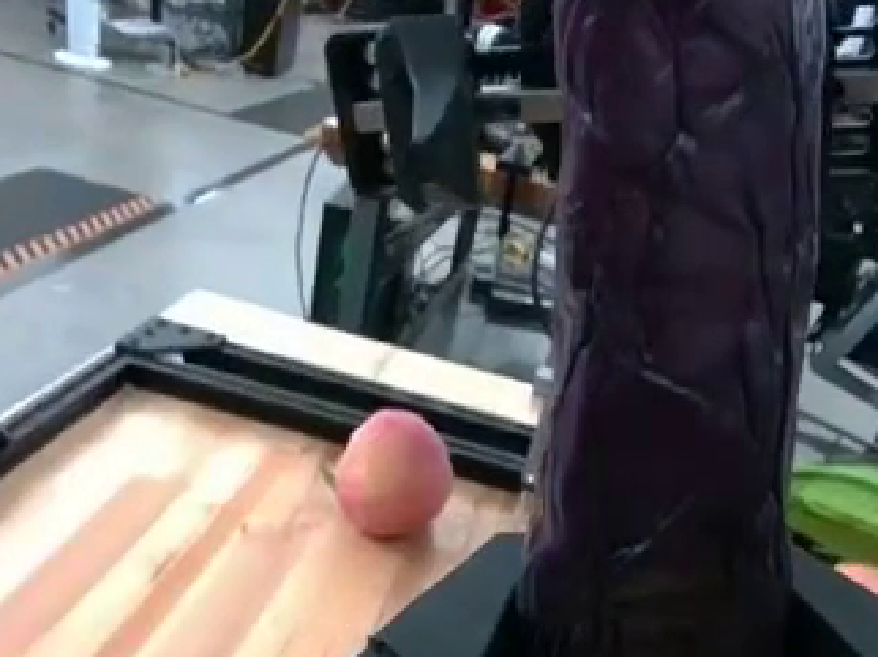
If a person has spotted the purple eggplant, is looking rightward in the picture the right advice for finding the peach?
no

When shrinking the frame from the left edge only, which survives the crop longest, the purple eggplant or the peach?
the purple eggplant

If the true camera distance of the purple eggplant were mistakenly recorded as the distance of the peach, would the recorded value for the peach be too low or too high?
too low

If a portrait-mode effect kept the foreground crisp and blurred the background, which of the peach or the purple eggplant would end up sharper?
the purple eggplant

